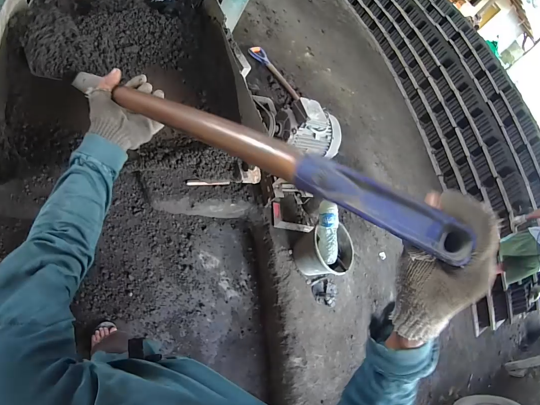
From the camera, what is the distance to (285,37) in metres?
2.375

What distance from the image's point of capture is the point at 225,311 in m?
1.419

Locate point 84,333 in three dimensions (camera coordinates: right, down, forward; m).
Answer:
(-0.730, 0.549, 1.016)

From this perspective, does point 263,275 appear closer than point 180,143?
No

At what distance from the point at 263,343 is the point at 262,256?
0.439 meters

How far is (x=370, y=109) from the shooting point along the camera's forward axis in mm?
2480

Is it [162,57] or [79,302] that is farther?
[79,302]

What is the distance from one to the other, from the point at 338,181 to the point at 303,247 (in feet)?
3.977

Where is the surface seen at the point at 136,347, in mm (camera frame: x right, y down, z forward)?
(-192, 225, 401)

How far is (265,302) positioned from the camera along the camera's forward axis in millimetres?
1451

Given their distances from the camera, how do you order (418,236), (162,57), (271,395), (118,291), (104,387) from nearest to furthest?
(104,387) → (418,236) → (162,57) → (118,291) → (271,395)

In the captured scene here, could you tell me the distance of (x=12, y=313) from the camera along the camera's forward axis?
18.4 centimetres

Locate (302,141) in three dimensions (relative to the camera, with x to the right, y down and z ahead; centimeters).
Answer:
(14.4, -26.1, 131.7)

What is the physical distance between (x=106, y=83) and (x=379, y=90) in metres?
2.834

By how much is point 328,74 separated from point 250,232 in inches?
62.72

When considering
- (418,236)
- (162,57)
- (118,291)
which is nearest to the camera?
(418,236)

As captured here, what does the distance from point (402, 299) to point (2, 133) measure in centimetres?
68.9

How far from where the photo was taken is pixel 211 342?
1316 mm

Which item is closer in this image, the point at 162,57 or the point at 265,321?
the point at 162,57

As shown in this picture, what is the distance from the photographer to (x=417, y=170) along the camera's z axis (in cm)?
250.7

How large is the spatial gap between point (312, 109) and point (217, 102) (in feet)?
2.054

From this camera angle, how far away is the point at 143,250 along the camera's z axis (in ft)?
4.365

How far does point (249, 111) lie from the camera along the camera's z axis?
2.150ft
